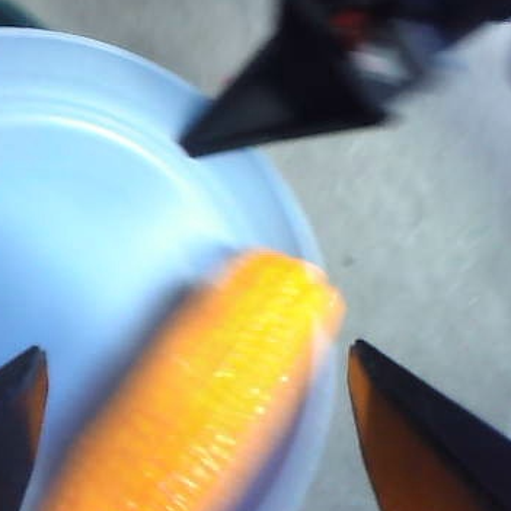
Prompt: Find the corn and give the pixel.
Response: x=206, y=434

